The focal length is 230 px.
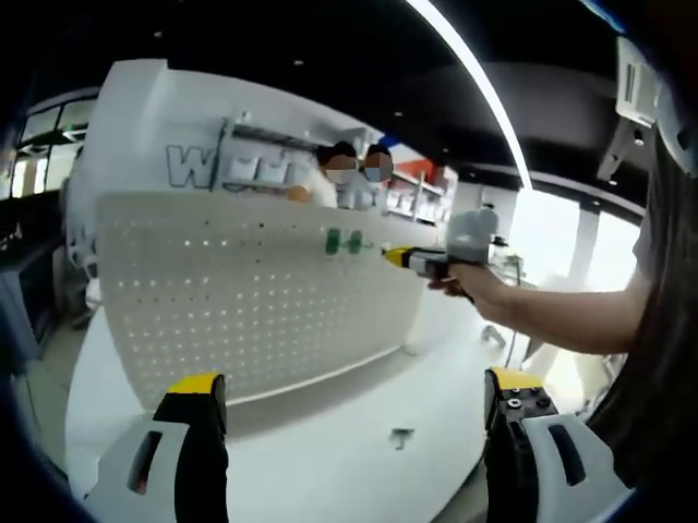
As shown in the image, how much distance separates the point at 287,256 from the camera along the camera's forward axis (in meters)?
0.344

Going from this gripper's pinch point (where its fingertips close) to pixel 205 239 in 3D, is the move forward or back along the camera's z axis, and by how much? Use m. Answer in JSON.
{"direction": "forward", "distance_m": 0.130}

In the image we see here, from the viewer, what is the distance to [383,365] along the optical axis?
1.893 ft

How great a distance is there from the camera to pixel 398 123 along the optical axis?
3.144m

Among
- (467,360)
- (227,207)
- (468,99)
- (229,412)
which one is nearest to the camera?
(227,207)

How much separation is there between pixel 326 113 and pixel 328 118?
7.5 centimetres

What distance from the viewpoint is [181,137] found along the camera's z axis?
172.2 cm

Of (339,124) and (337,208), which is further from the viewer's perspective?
(339,124)

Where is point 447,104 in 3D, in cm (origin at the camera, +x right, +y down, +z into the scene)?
(127.7, -217.2, 234.3)

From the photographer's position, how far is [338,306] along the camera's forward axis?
17.68 inches

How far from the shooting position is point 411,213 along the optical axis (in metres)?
3.606

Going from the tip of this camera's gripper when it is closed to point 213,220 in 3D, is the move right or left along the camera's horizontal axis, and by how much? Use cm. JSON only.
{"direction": "left", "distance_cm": 17.5}

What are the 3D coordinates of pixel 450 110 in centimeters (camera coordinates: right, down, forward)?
(137.3, -216.8, 247.1)

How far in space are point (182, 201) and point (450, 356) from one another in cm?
77.3

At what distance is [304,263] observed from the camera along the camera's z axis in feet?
1.208

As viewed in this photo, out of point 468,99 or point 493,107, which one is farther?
point 468,99

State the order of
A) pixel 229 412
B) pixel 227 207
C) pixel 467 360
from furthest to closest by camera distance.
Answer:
1. pixel 467 360
2. pixel 229 412
3. pixel 227 207

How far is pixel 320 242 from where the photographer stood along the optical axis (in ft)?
1.231

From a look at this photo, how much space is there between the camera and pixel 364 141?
8.778 feet

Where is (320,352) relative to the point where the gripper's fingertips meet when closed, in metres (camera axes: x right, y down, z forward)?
(-0.064, 0.128, 0.331)

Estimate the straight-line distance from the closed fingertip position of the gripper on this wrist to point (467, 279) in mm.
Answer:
231

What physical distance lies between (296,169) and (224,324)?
2.185 meters

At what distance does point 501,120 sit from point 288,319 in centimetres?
310.8

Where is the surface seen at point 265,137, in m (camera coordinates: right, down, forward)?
(-0.958, -1.425, 2.155)

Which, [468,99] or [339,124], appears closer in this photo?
[468,99]

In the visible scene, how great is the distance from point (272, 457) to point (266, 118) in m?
3.069

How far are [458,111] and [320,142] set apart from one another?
6.526ft
